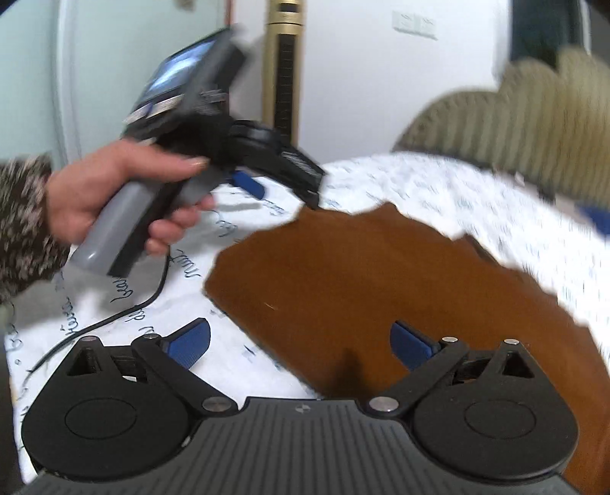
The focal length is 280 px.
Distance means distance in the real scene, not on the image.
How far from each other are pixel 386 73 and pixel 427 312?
40.64 inches

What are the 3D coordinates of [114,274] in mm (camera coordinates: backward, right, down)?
(-158, -125, 12)

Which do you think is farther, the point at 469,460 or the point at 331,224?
the point at 331,224

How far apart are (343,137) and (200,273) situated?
1003 mm

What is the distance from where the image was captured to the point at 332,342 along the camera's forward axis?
20.5 centimetres

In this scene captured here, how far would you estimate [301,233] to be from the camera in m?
0.277

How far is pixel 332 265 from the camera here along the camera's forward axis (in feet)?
0.844

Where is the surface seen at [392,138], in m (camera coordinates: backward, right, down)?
(-1.048, 0.353, -0.475)

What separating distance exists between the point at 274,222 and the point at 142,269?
6.12 inches

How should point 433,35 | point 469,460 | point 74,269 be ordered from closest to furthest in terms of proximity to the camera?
point 469,460 < point 74,269 < point 433,35

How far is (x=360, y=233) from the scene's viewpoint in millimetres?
307

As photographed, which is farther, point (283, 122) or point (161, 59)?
point (283, 122)

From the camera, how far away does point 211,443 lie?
0.044 metres

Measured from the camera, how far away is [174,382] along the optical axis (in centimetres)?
6.1

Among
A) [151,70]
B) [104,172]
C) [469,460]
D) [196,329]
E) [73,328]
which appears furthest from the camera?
[151,70]

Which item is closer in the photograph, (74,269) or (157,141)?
(157,141)

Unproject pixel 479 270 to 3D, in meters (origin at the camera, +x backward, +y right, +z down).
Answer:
(-0.288, 0.203, 0.017)

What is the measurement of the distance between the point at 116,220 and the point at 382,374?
20.5 centimetres

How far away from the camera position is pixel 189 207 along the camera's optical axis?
19.8 cm

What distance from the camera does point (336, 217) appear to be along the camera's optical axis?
1.050 feet

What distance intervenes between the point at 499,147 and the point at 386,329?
1.129 m

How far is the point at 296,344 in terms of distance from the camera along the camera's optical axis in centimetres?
20.1

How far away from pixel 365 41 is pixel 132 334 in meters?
1.158
